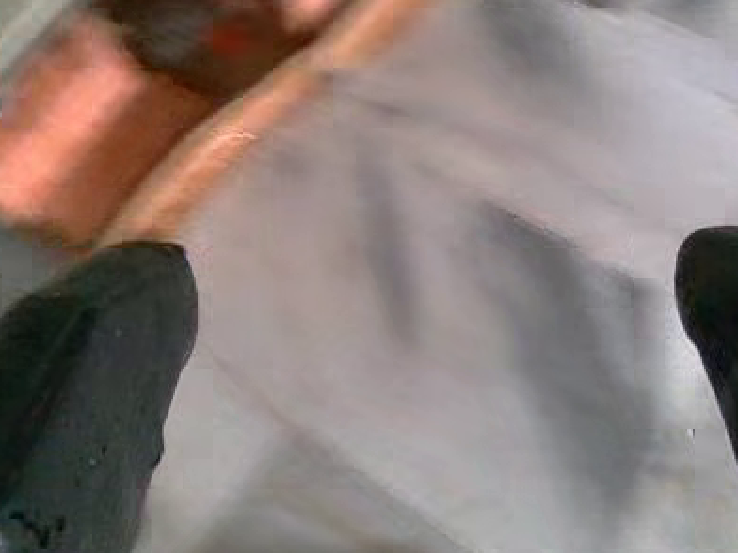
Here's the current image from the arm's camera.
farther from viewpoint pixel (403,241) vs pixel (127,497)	pixel (403,241)
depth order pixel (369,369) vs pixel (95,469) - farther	pixel (369,369)
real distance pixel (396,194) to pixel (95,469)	800 millimetres
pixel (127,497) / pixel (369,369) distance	712 millimetres
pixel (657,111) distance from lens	848 millimetres
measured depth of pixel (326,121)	902 millimetres
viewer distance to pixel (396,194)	863 millimetres
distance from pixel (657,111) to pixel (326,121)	388 millimetres
